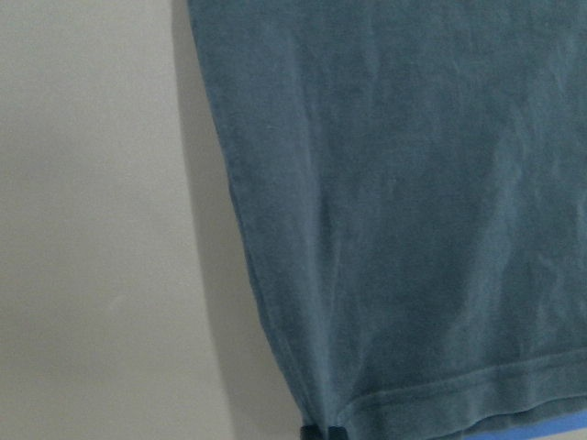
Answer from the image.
Seen from the camera, which is farther off, the surface at 1,171 or the surface at 397,130? Answer: surface at 397,130
The surface at 240,261 to the surface at 295,306, how far? Report lengths in cm. Number only. Answer: 3.5
Tell me how far into the scene the surface at 244,22 sits, measured from the camera. Report lengths in cm. Number only. Answer: 19.6
Identify the one closer to the camera: the surface at 24,274 or the surface at 189,29. Answer: surface at 24,274
What's the camera's distance to the surface at 240,261? Report lengths in cm. Number only. Answer: 18.8
Could you estimate how far the surface at 295,306 is from the camera? Report lengths in cm. Number only. Answer: 16.7
So how far is the surface at 24,274 from the surface at 189,29? Report lengths in cm. Number only. Answer: 12.8
